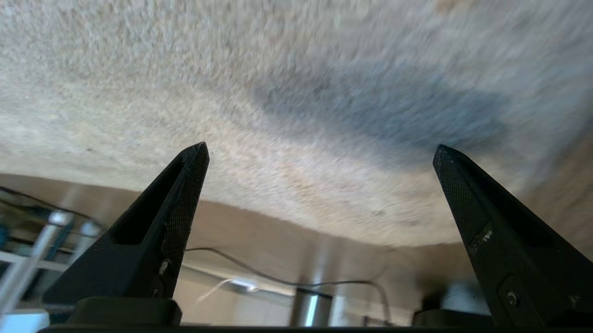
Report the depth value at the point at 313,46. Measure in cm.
11.2 centimetres
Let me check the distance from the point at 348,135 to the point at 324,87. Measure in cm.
3.6 centimetres
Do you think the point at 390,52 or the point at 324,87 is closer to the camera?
The point at 390,52
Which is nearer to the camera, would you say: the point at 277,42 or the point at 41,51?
The point at 277,42
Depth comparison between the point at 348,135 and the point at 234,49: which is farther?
The point at 348,135
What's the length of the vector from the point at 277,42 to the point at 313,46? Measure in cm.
1.5 centimetres
